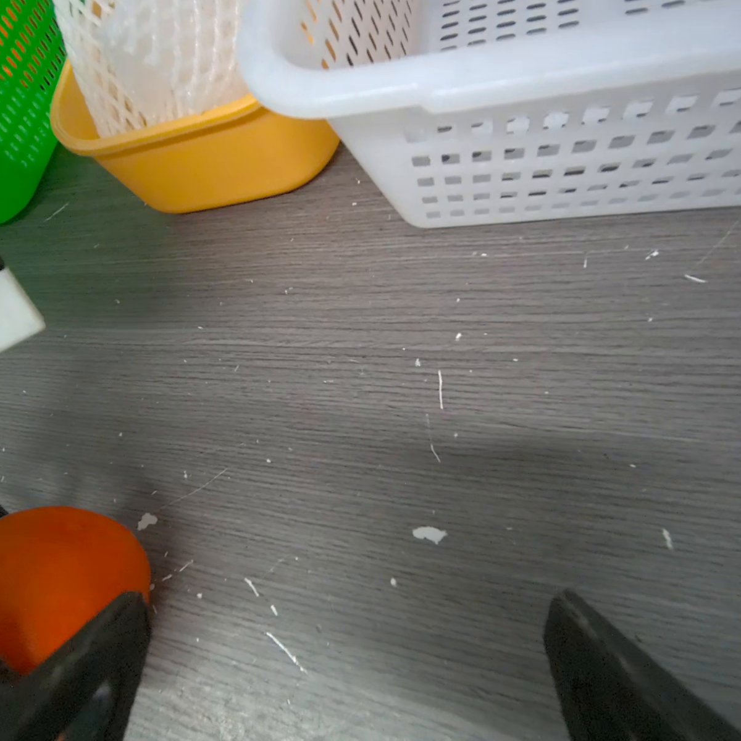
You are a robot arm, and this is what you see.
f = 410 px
> How far in front of the tool tip does the yellow tub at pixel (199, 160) sit along the gripper's pointing direction, ignoring sideways offset? No need to be exact.
174 millimetres
> up/down in my cam frame to face the yellow tub
Up
> Which way to the yellow tub from the tool tip, left or right?
Left
